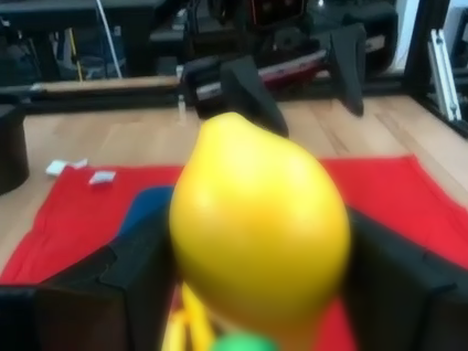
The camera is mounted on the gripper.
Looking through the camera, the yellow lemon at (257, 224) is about 8cm away.
